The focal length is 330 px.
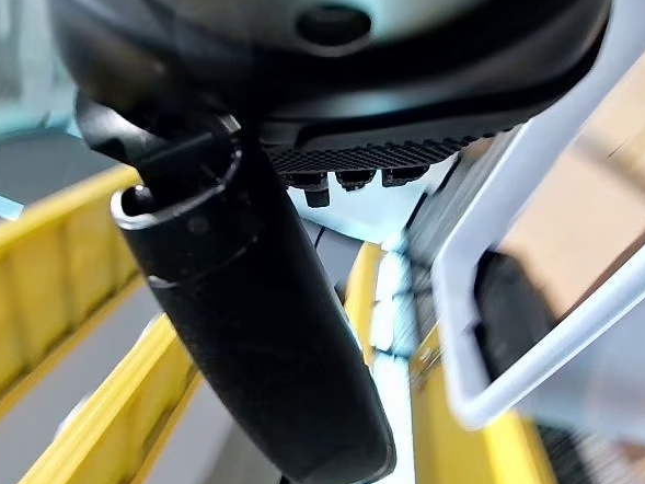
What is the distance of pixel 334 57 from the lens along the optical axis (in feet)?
0.166

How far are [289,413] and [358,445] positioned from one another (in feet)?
0.054

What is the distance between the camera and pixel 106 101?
0.051 meters

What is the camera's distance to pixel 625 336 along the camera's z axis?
31.2cm

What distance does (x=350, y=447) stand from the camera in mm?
63

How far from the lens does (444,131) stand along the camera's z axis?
2.50 inches

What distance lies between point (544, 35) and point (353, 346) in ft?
0.187

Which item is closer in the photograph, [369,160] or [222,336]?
[222,336]

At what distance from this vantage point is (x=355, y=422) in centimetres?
6.2

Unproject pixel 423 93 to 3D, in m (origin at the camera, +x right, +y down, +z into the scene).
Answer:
(0.016, -0.024, 0.055)

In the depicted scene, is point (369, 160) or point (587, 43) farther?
point (369, 160)

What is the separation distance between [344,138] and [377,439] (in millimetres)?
60

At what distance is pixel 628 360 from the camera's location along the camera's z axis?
1.078 ft

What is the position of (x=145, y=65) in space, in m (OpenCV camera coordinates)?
(-0.025, -0.025, 0.048)

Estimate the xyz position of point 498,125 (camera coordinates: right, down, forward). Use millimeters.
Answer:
(32, -21, 62)

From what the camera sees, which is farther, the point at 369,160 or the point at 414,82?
the point at 369,160

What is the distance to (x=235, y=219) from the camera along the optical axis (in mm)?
49

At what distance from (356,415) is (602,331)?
0.358 m

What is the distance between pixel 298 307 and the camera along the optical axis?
54mm

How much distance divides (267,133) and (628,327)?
0.395 meters

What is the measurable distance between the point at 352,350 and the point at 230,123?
45 mm
